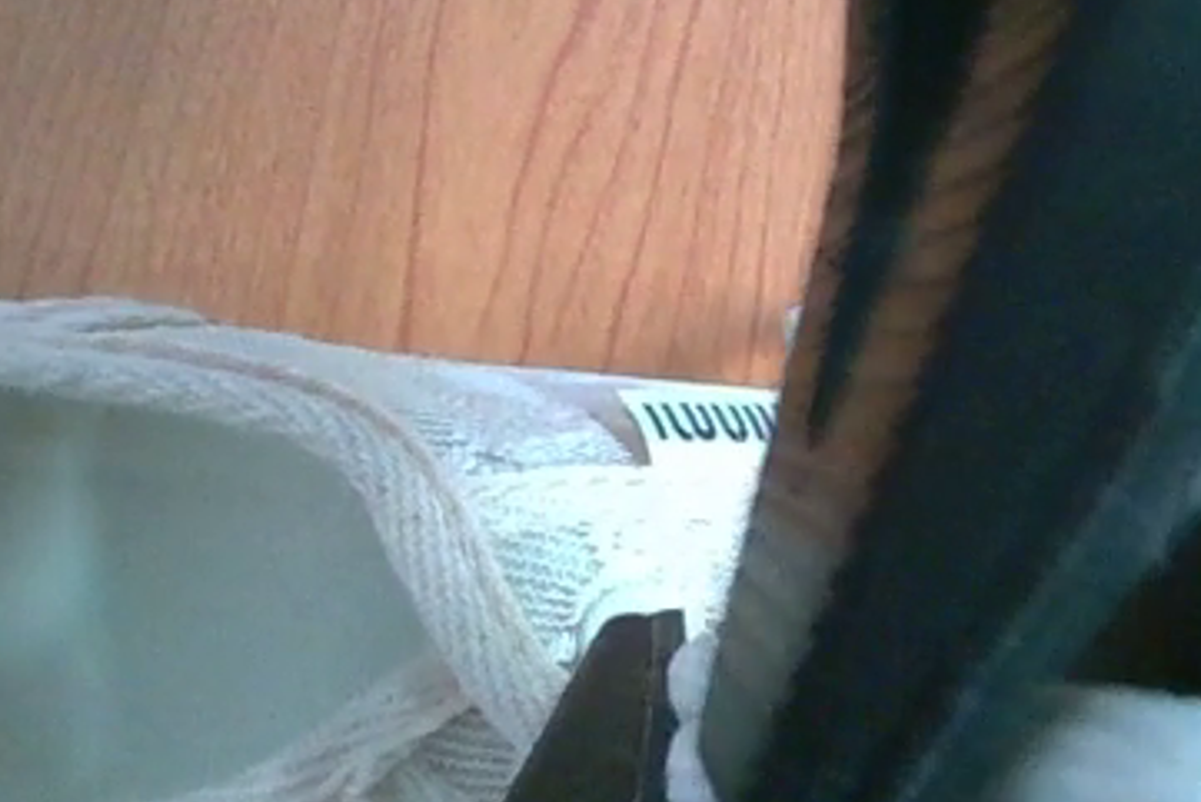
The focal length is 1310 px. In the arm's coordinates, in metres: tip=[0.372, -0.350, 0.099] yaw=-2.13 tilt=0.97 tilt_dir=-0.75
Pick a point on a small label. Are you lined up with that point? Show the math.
Small label: pixel (686, 417)
Spot straight below the gripper: (702, 702)
Gap right in the image ≈ 0.004 m
Gap up in the image ≈ 0.030 m
Image right, in the arm's axes = (cos(yaw), sin(yaw)) = (cos(-2.13), sin(-2.13)) = (-0.531, -0.848)
Image up, in the arm's axes = (-sin(yaw), cos(yaw)) = (0.848, -0.531)
Move = gap right × image right + gap up × image up = 0.004 × (-0.531, -0.848) + 0.030 × (0.848, -0.531) = (0.023, -0.019) m
New position = tip + move = (0.372, -0.350) + (0.023, -0.019) = (0.395, -0.369) m
Distance to move = √(0.023² + (-0.019)²) = 0.030 m
Lined up (within 0.02 m)? 0.030 ≥ 0.02, so no
